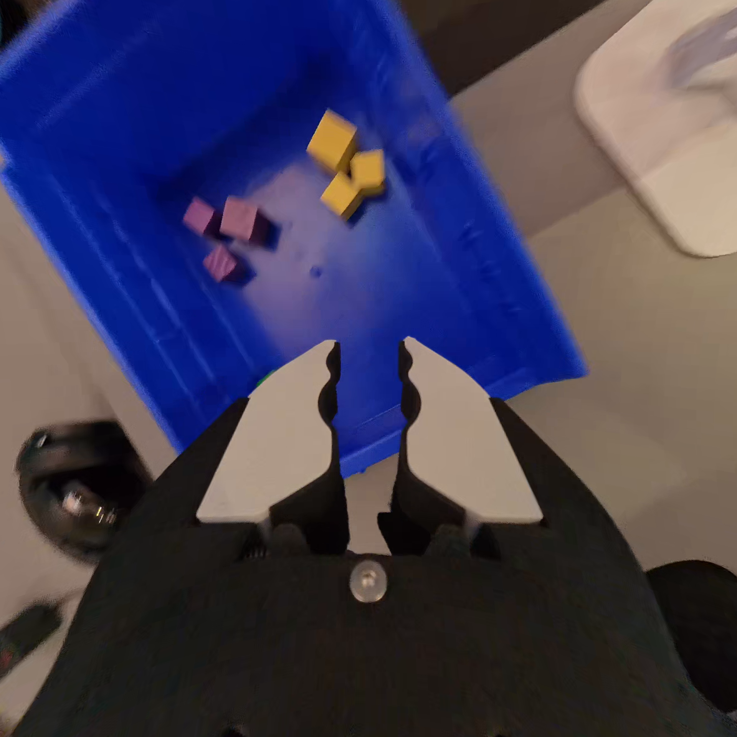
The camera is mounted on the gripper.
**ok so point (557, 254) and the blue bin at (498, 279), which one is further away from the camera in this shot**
point (557, 254)

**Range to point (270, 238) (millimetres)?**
approximately 253 millimeters

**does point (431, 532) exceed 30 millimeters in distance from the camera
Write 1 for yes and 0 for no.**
1

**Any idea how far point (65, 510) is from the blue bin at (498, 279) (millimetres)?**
approximately 419 millimeters

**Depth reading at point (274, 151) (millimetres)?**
approximately 242 millimeters

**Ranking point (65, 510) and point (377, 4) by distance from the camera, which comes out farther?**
point (65, 510)

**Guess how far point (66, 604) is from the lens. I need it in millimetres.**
approximately 402 millimeters

